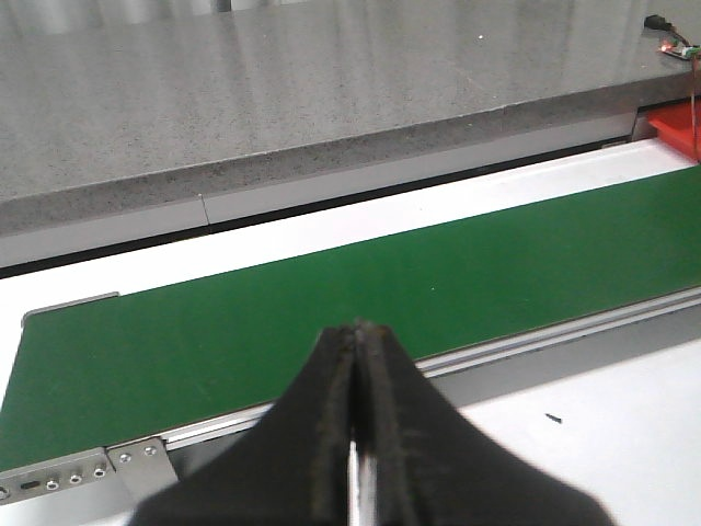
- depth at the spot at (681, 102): 756 mm
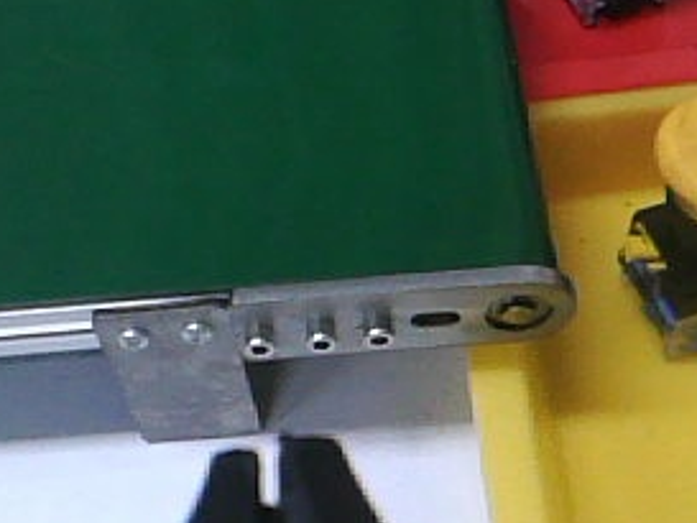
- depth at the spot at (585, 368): 357 mm
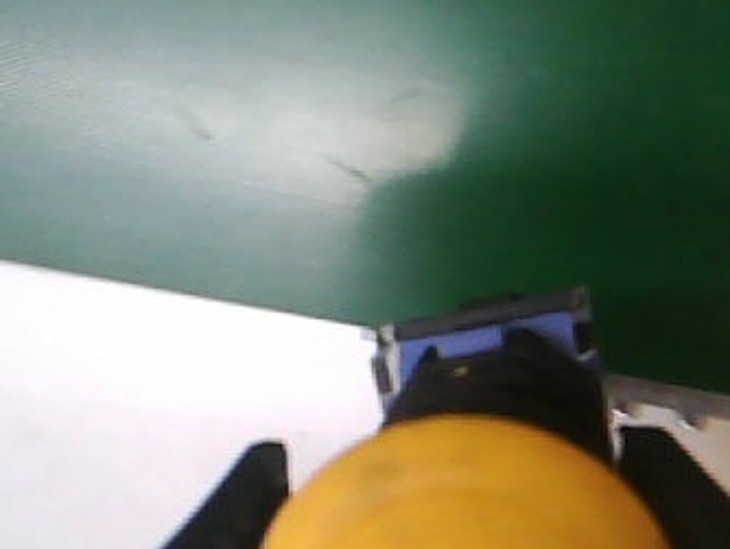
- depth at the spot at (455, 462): 87 mm
